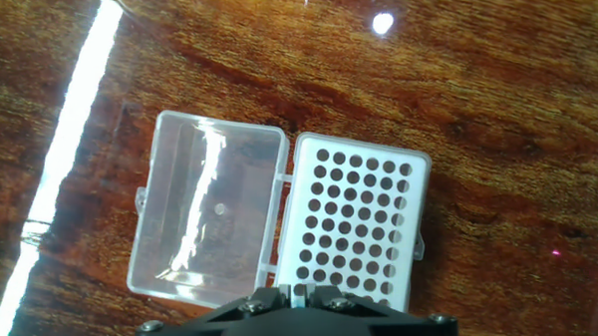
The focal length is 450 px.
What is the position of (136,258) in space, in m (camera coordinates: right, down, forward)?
(-0.119, 0.066, 0.332)

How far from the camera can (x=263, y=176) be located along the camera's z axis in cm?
33.5

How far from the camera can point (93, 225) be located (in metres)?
0.334

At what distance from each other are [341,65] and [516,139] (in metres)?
0.143

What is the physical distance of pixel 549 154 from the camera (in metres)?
0.337

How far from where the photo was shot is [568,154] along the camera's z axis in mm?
337

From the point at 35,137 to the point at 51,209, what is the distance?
0.055 metres

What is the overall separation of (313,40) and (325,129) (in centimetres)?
6.8

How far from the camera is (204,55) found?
1.110 feet

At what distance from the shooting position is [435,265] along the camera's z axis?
0.334 meters

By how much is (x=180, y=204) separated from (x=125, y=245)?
0.050m

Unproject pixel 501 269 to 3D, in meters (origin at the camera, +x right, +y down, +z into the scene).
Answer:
(0.151, 0.076, 0.334)

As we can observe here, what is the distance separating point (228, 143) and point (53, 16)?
6.32 inches

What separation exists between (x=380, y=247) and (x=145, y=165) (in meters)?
0.182

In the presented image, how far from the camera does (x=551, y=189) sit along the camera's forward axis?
33.6 centimetres

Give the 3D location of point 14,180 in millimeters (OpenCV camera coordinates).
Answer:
(-208, 9, 334)

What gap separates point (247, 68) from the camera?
338 millimetres

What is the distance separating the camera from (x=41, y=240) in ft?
1.092
